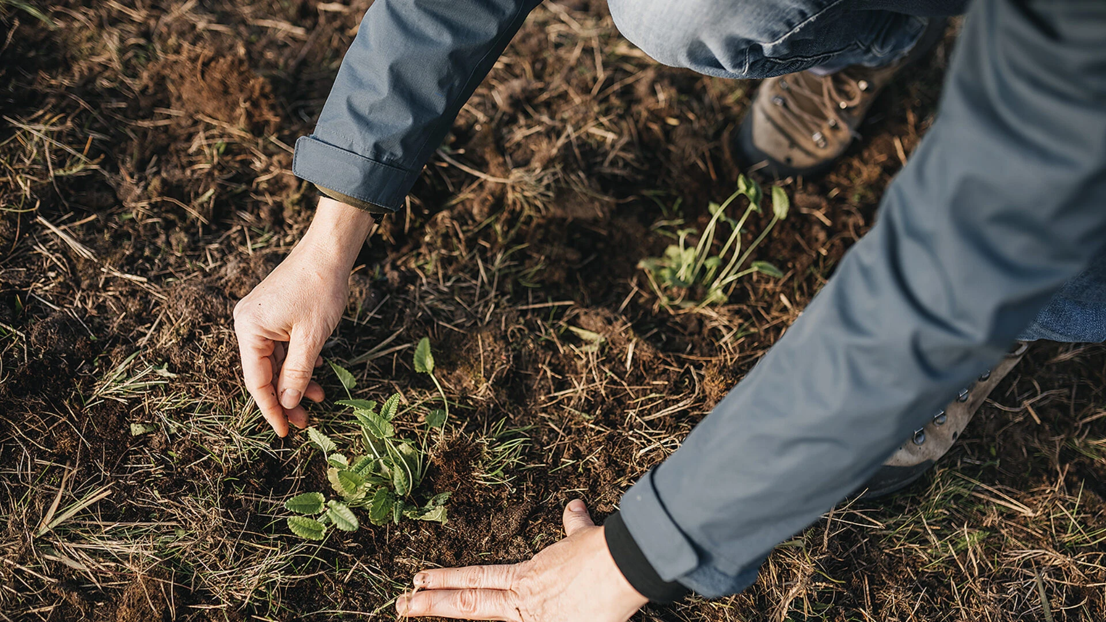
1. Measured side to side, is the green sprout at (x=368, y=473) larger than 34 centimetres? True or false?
false
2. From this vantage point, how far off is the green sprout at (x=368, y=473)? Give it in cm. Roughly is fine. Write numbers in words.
sixty-six centimetres
